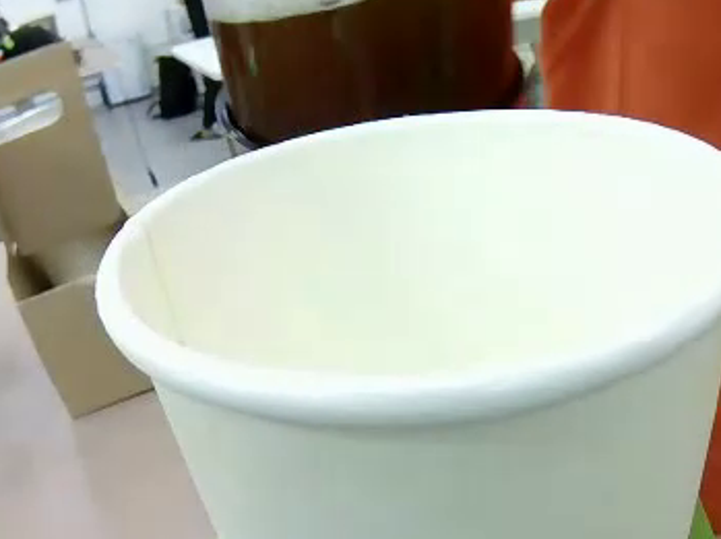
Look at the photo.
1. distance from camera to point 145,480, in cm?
Approximately 40.5 centimeters.
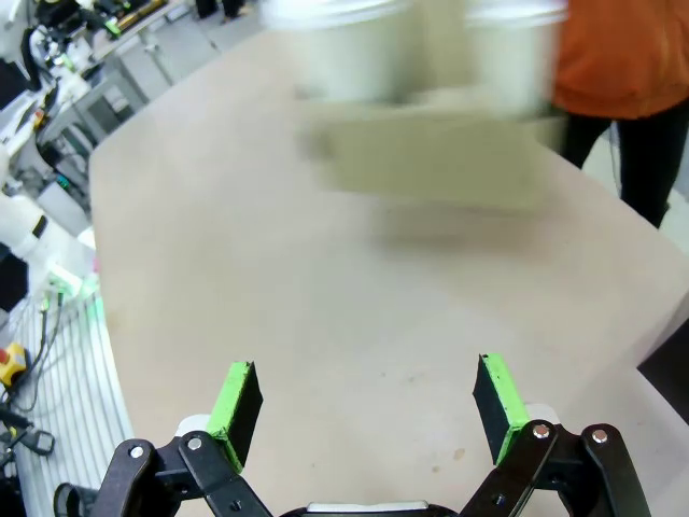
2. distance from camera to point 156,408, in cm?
Approximately 39.4 centimeters.
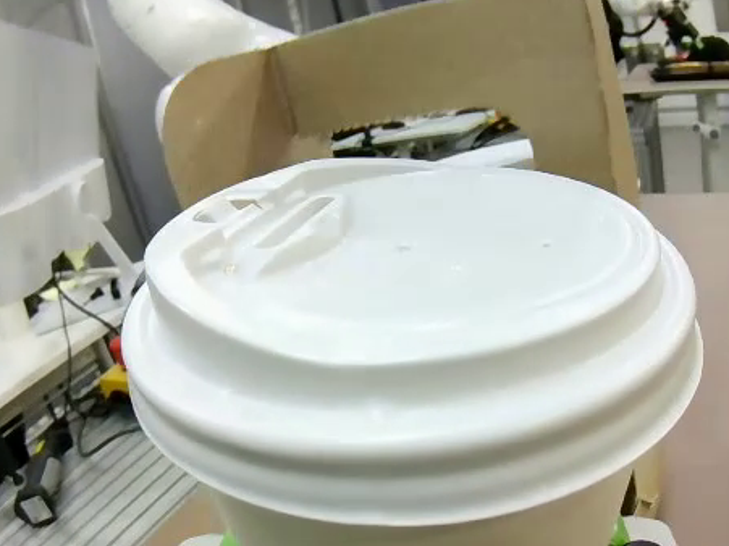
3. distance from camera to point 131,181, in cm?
Approximately 322.9 centimeters.
